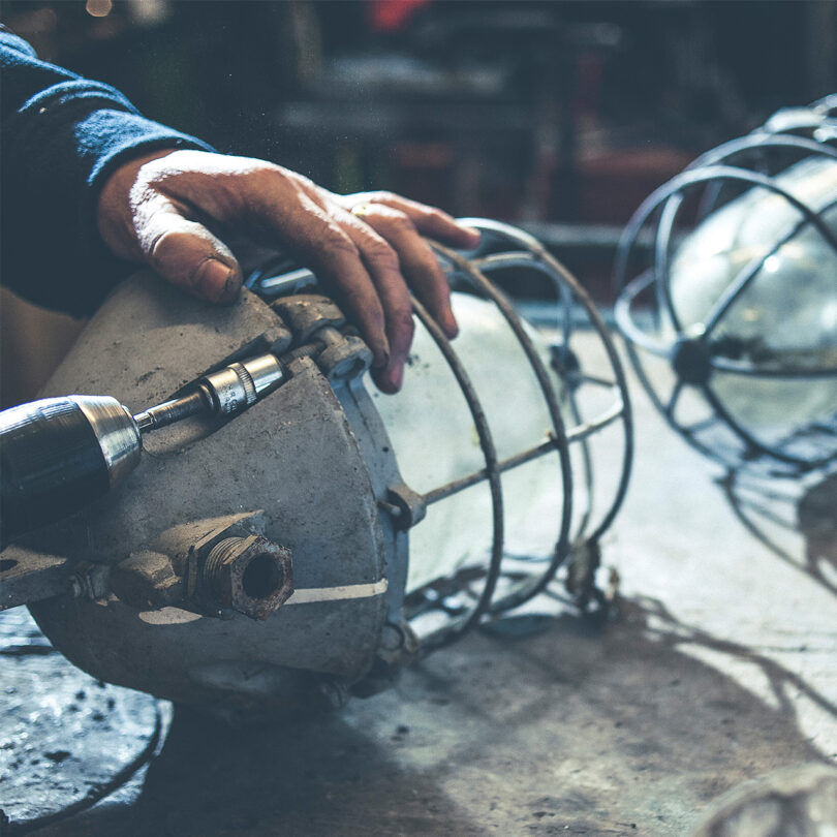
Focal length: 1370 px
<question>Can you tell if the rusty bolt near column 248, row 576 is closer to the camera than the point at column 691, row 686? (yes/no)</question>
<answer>yes</answer>
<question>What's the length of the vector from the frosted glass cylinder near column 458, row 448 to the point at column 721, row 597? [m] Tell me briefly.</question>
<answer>I'd say 0.216 m.</answer>
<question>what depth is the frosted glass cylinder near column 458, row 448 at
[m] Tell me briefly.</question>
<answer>It's 0.620 m away.</answer>
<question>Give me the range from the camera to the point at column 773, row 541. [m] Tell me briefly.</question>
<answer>Approximately 0.817 m.</answer>
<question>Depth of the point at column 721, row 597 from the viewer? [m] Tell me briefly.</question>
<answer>0.752 m or so.</answer>
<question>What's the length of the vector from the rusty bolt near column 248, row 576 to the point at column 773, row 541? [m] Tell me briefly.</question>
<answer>Best guess: 0.410 m.</answer>
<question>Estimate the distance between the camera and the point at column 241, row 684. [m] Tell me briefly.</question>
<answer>0.557 m from the camera.</answer>
